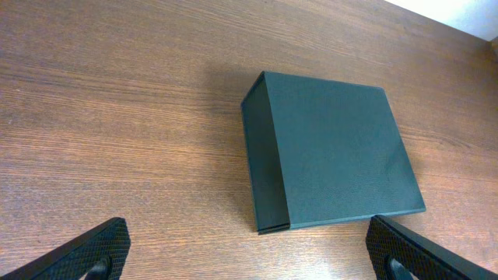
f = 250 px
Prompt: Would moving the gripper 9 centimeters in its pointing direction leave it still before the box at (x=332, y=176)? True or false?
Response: True

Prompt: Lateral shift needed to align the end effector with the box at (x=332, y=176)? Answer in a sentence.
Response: The off-center distance of the box at (x=332, y=176) from the gripper centerline is 3.6 inches right.

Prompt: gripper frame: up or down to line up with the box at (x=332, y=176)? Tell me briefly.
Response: Move the gripper down.

